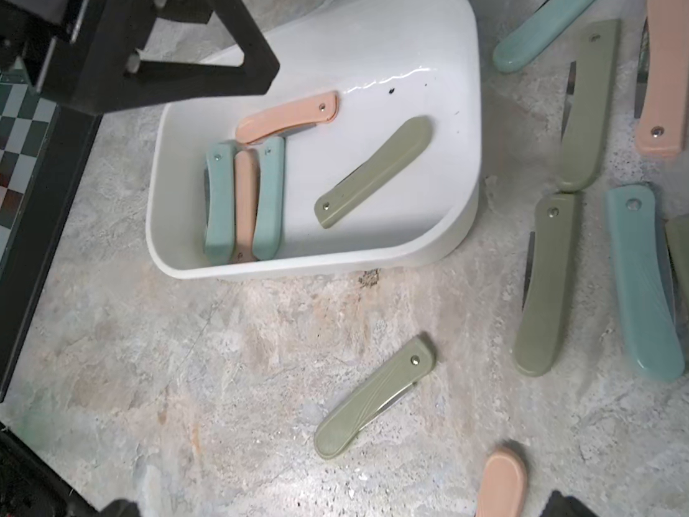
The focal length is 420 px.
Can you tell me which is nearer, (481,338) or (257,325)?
(481,338)

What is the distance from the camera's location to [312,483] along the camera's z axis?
0.27 m

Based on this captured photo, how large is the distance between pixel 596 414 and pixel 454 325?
3.30 inches

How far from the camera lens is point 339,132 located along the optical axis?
12.70 inches

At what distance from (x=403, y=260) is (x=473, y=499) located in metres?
0.13

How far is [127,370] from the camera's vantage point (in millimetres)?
369

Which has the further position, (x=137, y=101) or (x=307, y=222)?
(x=307, y=222)

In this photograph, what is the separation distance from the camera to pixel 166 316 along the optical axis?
362 mm

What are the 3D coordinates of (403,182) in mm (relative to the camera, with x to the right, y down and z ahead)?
(40, -48, 292)

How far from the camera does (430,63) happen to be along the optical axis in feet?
0.98

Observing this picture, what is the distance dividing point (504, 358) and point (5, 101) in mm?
613

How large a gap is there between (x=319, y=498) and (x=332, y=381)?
0.07 metres

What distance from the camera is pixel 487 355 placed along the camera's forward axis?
0.25 meters

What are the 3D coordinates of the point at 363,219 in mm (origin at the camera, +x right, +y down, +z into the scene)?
(13, -25, 298)

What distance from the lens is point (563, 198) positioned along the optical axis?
243 millimetres

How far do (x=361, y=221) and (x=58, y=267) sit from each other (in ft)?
1.17

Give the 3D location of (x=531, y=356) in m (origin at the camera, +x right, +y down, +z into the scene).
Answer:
(0.102, 0.051, 0.231)

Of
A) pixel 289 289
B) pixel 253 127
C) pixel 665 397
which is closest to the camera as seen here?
pixel 665 397

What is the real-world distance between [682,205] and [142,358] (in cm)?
39.5

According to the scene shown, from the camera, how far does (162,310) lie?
0.37m

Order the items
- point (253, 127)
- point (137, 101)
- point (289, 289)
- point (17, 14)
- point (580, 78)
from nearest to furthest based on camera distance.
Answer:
point (17, 14) < point (137, 101) < point (580, 78) < point (289, 289) < point (253, 127)

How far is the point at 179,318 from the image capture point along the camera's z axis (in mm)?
356
